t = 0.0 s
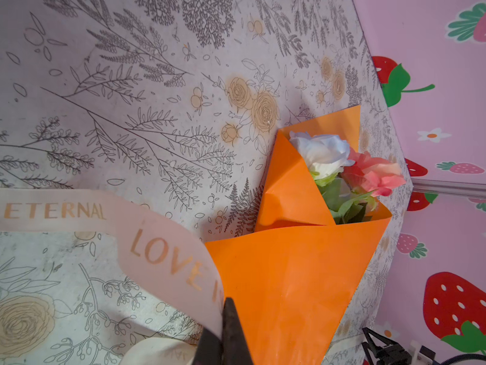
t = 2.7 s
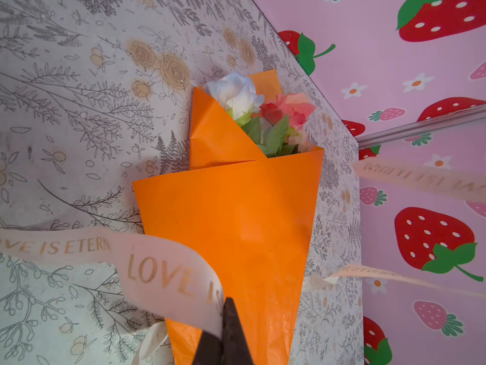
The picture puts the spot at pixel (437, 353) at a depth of 583 millimeters.
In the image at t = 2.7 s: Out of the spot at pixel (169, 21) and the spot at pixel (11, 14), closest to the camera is the spot at pixel (11, 14).
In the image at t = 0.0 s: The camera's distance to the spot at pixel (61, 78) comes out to 118 millimeters.
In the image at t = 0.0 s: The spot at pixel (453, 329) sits 617 millimeters from the camera.
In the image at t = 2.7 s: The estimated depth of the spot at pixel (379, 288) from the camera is 704 millimeters.
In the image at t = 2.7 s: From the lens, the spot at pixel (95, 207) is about 175 millimeters away.
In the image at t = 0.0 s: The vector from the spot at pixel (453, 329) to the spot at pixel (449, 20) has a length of 722 millimeters.
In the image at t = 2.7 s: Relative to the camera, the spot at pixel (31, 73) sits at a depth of 154 millimeters.
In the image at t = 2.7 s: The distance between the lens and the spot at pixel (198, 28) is 295 millimeters.
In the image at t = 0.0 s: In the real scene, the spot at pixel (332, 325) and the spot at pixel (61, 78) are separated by 417 millimeters, point to point.
